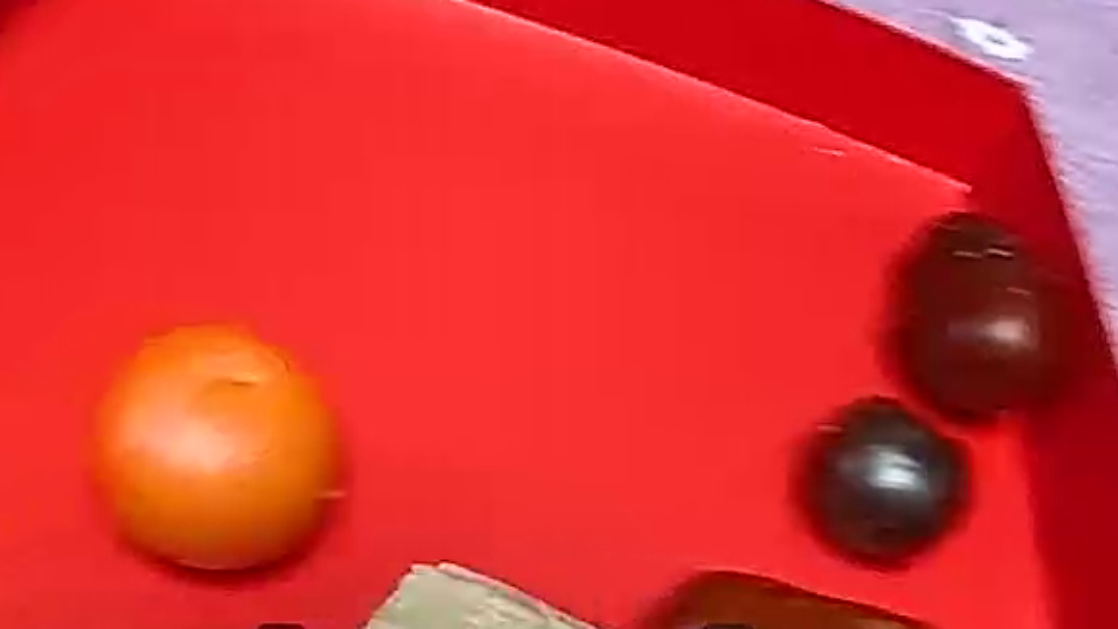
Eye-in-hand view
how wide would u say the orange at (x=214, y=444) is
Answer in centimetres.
Probably around 3.3 centimeters.
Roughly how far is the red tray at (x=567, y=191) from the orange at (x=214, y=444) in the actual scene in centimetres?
Best guess: 11.4 centimeters.
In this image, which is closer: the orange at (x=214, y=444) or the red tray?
That would be the orange.
